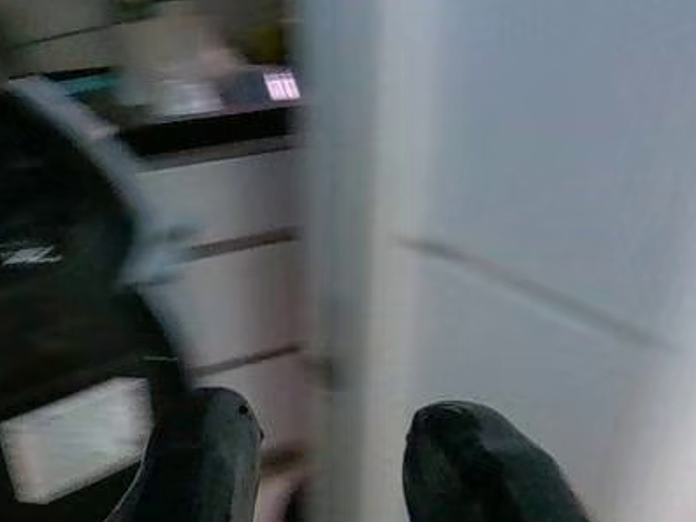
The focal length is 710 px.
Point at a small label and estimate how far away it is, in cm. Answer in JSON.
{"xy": [67, 443], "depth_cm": 36.9}
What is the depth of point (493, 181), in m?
0.253
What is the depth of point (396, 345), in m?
0.331
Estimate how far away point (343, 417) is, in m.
0.384
